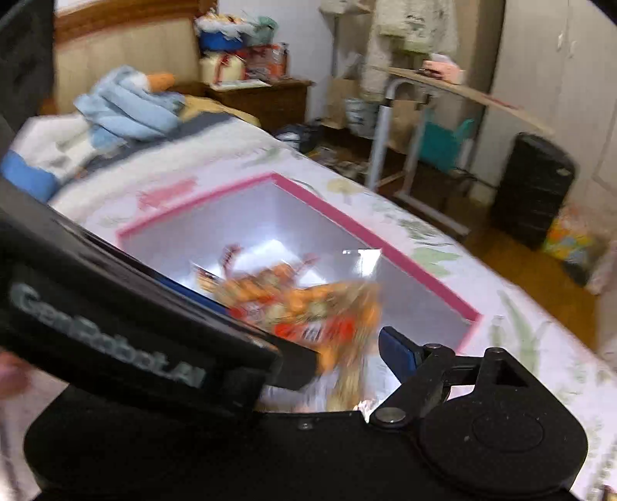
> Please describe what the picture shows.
A black gripper is positioned over an open white container with a pink rim that holds orange and red items, with a cluttered room in the background.
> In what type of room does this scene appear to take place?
A bedroom
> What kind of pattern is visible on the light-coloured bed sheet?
A floral and leaf print
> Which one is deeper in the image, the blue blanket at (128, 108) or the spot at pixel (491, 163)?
spot at pixel (491, 163)
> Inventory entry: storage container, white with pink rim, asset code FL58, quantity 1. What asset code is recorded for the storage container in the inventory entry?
FL58
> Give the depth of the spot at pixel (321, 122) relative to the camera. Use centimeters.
171
